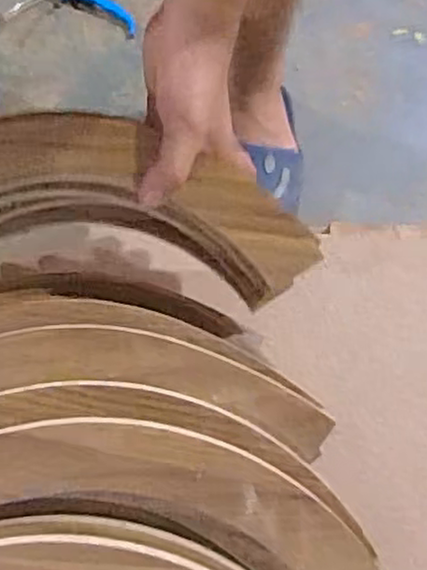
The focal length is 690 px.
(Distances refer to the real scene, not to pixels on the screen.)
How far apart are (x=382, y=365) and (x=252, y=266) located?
0.20 meters

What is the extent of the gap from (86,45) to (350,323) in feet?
1.79

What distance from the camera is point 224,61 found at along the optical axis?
498 millimetres

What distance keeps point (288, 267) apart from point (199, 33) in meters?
0.17

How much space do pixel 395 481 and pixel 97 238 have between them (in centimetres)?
35.8

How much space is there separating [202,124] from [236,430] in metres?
0.21

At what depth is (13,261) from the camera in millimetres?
692

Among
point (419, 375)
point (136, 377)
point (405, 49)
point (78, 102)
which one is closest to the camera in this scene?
point (136, 377)

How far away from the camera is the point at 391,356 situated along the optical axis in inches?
25.68

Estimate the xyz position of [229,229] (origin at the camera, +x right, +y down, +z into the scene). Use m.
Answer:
(0.011, -0.040, 0.503)

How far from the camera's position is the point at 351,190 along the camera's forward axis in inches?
36.11

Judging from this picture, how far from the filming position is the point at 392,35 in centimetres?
101.6

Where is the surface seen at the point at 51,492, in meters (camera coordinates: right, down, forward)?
(-0.099, 0.128, 0.413)

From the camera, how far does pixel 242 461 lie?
16.80 inches

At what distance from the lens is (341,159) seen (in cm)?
93.8

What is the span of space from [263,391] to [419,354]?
0.787ft

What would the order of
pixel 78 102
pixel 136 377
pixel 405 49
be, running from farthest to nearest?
pixel 405 49
pixel 78 102
pixel 136 377

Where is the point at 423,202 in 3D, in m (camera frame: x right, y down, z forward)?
(0.265, -0.104, 0.910)

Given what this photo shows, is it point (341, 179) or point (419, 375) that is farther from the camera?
point (341, 179)

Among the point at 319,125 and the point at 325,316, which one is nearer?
the point at 325,316

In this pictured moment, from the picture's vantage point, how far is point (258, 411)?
1.541 feet

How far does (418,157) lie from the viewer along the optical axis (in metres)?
0.94

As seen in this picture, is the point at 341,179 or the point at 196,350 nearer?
the point at 196,350
